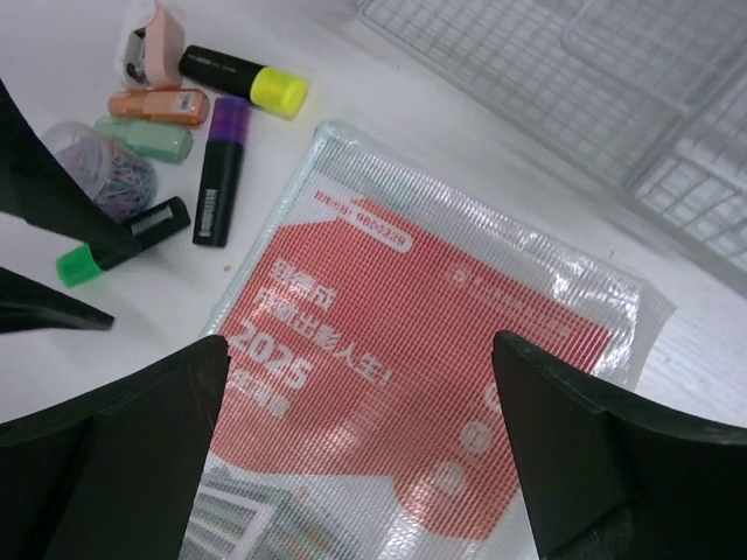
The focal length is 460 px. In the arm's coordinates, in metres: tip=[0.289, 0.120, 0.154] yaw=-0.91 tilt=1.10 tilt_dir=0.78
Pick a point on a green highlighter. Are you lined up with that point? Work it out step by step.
Green highlighter: pixel (81, 265)
Where the gripper would land if lowered straight down: (420, 361)
Gap right in the picture ≈ -0.238 m
Gap up in the picture ≈ 0.072 m
Picture right, in the arm's axes = (cos(yaw), sin(yaw)) = (cos(-0.91), sin(-0.91)) = (0.614, -0.790)
Picture up, in the arm's axes = (-sin(yaw), cos(yaw)) = (0.790, 0.614)
Move = gap right · picture right + gap up · picture up = -0.238 · (0.614, -0.790) + 0.072 · (0.790, 0.614) = (-0.089, 0.232) m
New position = tip + move = (0.289, 0.120) + (-0.089, 0.232) = (0.200, 0.352) m
Length of the move = √((-0.089)² + 0.232²) = 0.248 m
Lined up (within 0.02 m)? 0.248 ≥ 0.02, so no
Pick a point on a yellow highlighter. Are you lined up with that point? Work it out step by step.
Yellow highlighter: pixel (239, 77)
Where the gripper would land if lowered straight down: (420, 361)
Gap right in the picture ≈ -0.115 m
Gap up in the picture ≈ 0.196 m
Picture right, in the arm's axes = (cos(yaw), sin(yaw)) = (cos(-0.91), sin(-0.91)) = (0.614, -0.790)
Picture up, in the arm's axes = (-sin(yaw), cos(yaw)) = (0.790, 0.614)
Move = gap right · picture right + gap up · picture up = -0.115 · (0.614, -0.790) + 0.196 · (0.790, 0.614) = (0.084, 0.211) m
New position = tip + move = (0.289, 0.120) + (0.084, 0.211) = (0.373, 0.331) m
Length of the move = √(0.084² + 0.211²) = 0.227 m
Lined up (within 0.02 m)? 0.227 ≥ 0.02, so no
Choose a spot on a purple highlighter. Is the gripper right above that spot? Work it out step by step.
Purple highlighter: pixel (221, 170)
Where the gripper would land if lowered straight down: (420, 361)
Gap right in the picture ≈ -0.128 m
Gap up in the picture ≈ 0.130 m
Picture right, in the arm's axes = (cos(yaw), sin(yaw)) = (cos(-0.91), sin(-0.91)) = (0.614, -0.790)
Picture up, in the arm's axes = (-sin(yaw), cos(yaw)) = (0.790, 0.614)
Move = gap right · picture right + gap up · picture up = -0.128 · (0.614, -0.790) + 0.130 · (0.790, 0.614) = (0.024, 0.181) m
New position = tip + move = (0.289, 0.120) + (0.024, 0.181) = (0.313, 0.301) m
Length of the move = √(0.024² + 0.181²) = 0.183 m
Lined up (within 0.02 m)? 0.183 ≥ 0.02, so no
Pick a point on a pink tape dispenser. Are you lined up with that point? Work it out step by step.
Pink tape dispenser: pixel (146, 34)
Where the gripper would land if lowered straight down: (420, 361)
Gap right in the picture ≈ -0.188 m
Gap up in the picture ≈ 0.239 m
Picture right, in the arm's axes = (cos(yaw), sin(yaw)) = (cos(-0.91), sin(-0.91)) = (0.614, -0.790)
Picture up, in the arm's axes = (-sin(yaw), cos(yaw)) = (0.790, 0.614)
Move = gap right · picture right + gap up · picture up = -0.188 · (0.614, -0.790) + 0.239 · (0.790, 0.614) = (0.073, 0.295) m
New position = tip + move = (0.289, 0.120) + (0.073, 0.295) = (0.362, 0.415) m
Length of the move = √(0.073² + 0.295²) = 0.304 m
Lined up (within 0.02 m)? 0.304 ≥ 0.02, so no
